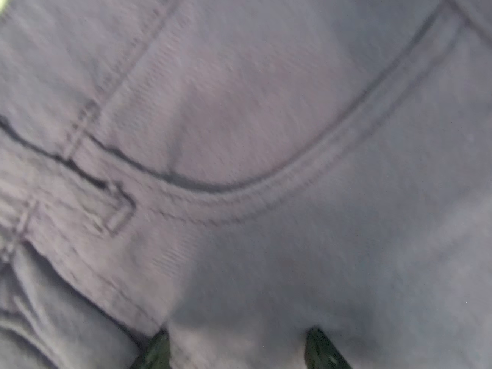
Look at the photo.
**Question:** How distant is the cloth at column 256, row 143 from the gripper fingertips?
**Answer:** 6.4 centimeters

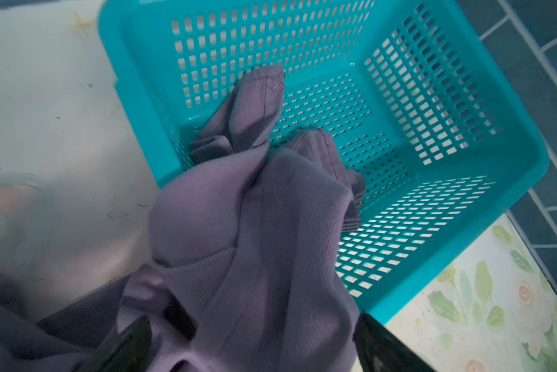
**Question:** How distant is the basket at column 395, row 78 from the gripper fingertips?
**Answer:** 33.3 centimeters

